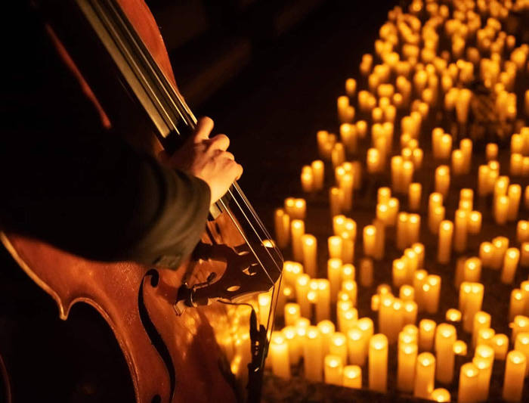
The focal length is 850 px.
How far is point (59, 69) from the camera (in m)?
1.71
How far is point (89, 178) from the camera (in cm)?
157.5
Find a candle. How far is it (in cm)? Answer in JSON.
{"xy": [378, 363], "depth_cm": 235.8}
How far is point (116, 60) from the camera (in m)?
1.73
